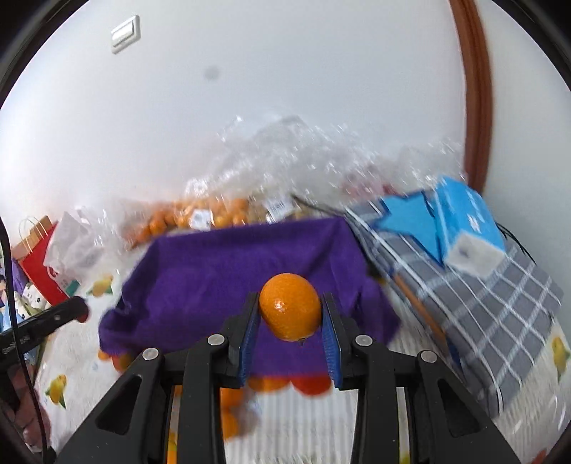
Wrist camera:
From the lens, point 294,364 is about 171 millimeters away.
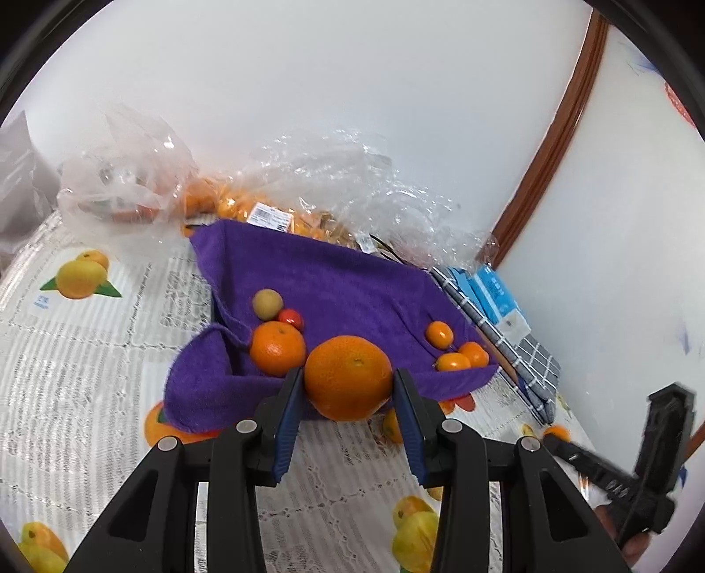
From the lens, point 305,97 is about 336 millimeters away.
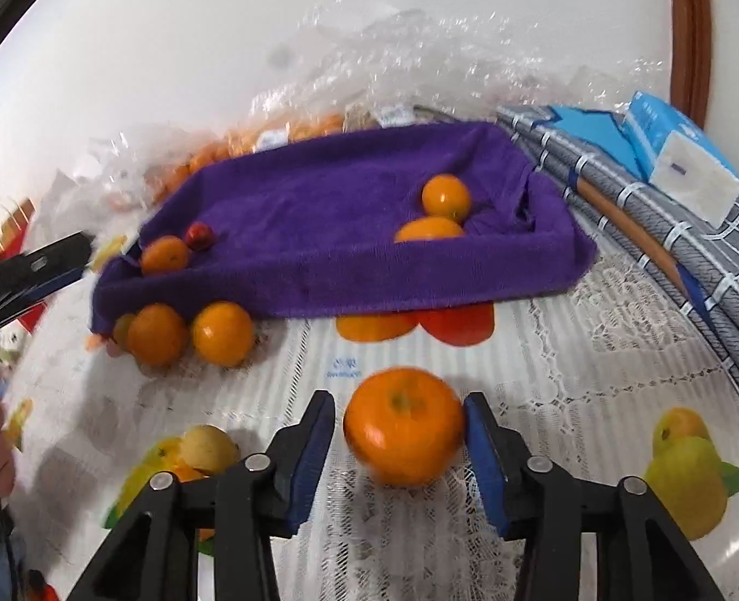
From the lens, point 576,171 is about 192 millimeters away.
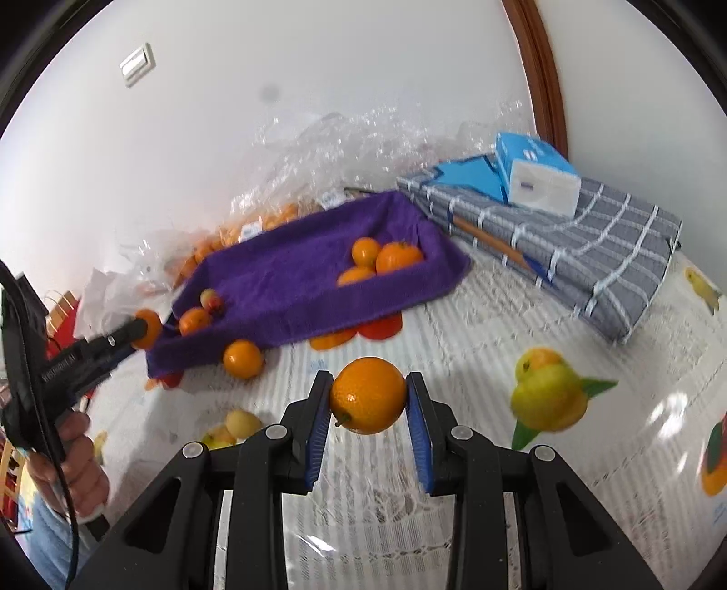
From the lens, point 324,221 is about 384 millimeters away.
